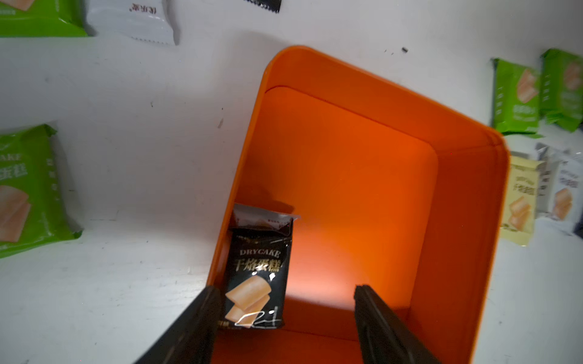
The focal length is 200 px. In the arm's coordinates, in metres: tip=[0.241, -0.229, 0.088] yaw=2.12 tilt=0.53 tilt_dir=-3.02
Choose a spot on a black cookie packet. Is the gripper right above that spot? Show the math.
Black cookie packet: pixel (258, 262)
Spot straight below the gripper: (273, 259)
Offset right in the picture ≈ -0.010 m
Offset up in the picture ≈ -0.001 m
Picture right, in the arm's axes = (cos(yaw), sin(yaw)) = (cos(2.12), sin(2.12)) = (-0.522, 0.853)
Picture up, in the arm's axes = (-sin(yaw), cos(yaw)) = (-0.853, -0.522)
Move = offset right × picture right + offset up × picture up = -0.010 × (-0.522, 0.853) + (-0.001) × (-0.853, -0.522) = (0.006, -0.008) m
New position = tip + move = (0.241, -0.229) + (0.006, -0.008) = (0.247, -0.237) m
Distance to move = √(0.006² + (-0.008)²) = 0.010 m
Lined up (within 0.02 m)? 0.010 < 0.02, so yes
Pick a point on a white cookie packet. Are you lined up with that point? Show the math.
White cookie packet: pixel (136, 18)
Spot straight below the gripper: (273, 259)
Offset right in the picture ≈ -0.091 m
Offset up in the picture ≈ 0.155 m
Picture right, in the arm's axes = (cos(yaw), sin(yaw)) = (cos(2.12), sin(2.12)) = (-0.522, 0.853)
Picture up, in the arm's axes = (-sin(yaw), cos(yaw)) = (-0.853, -0.522)
Move = offset right × picture right + offset up × picture up = -0.091 × (-0.522, 0.853) + 0.155 × (-0.853, -0.522) = (-0.085, -0.159) m
New position = tip + move = (0.241, -0.229) + (-0.085, -0.159) = (0.156, -0.388) m
Distance to move = √((-0.085)² + (-0.159)²) = 0.180 m
Lined up (within 0.02 m)? 0.180 ≥ 0.02, so no
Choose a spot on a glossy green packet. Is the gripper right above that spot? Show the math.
Glossy green packet: pixel (517, 82)
Spot straight below the gripper: (273, 259)
Offset right in the picture ≈ 0.254 m
Offset up in the picture ≈ 0.143 m
Picture right, in the arm's axes = (cos(yaw), sin(yaw)) = (cos(2.12), sin(2.12)) = (-0.522, 0.853)
Picture up, in the arm's axes = (-sin(yaw), cos(yaw)) = (-0.853, -0.522)
Move = offset right × picture right + offset up × picture up = 0.254 × (-0.522, 0.853) + 0.143 × (-0.853, -0.522) = (-0.255, 0.142) m
New position = tip + move = (0.241, -0.229) + (-0.255, 0.142) = (-0.014, -0.087) m
Distance to move = √((-0.255)² + 0.142²) = 0.292 m
Lined up (within 0.02 m)? 0.292 ≥ 0.02, so no
